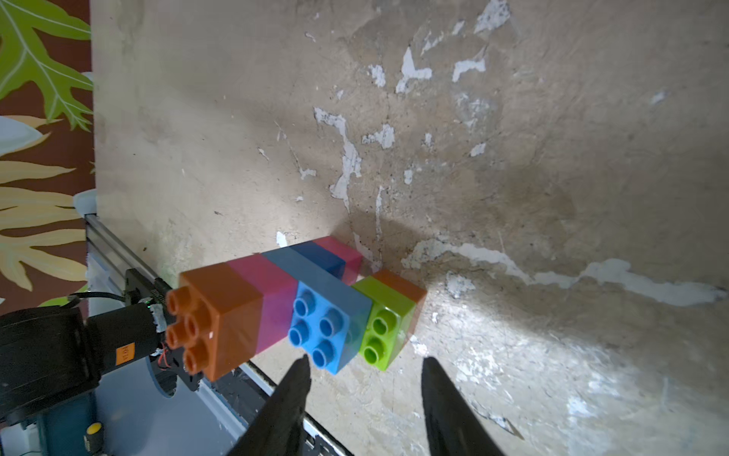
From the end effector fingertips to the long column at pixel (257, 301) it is 52 mm.
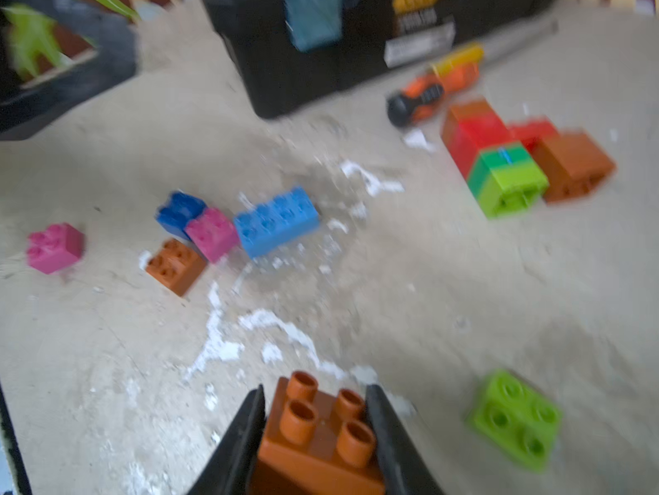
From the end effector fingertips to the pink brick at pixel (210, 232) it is 169 mm.
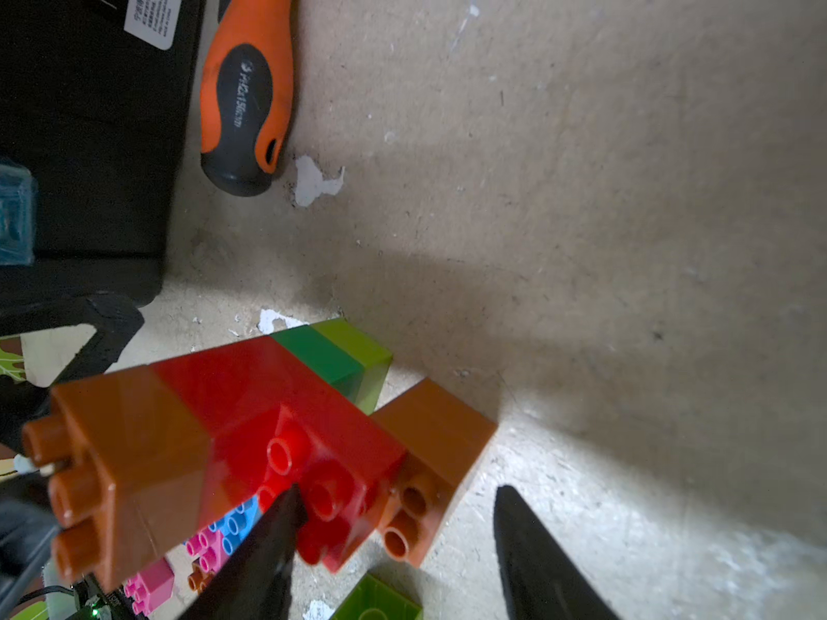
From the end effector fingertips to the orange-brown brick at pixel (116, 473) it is 65 mm.
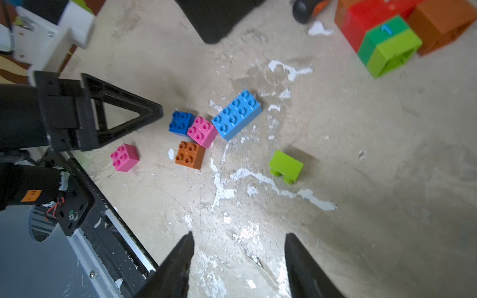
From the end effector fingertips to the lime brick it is 100 mm.
